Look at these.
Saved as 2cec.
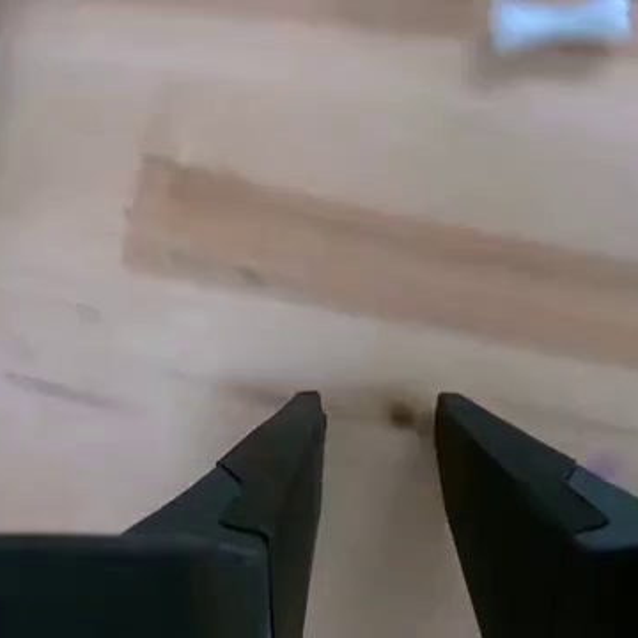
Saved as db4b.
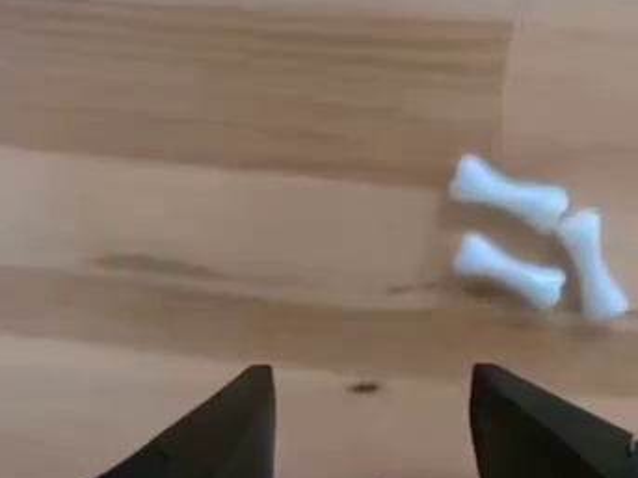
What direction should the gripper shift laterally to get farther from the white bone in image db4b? left
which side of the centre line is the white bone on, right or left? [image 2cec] right
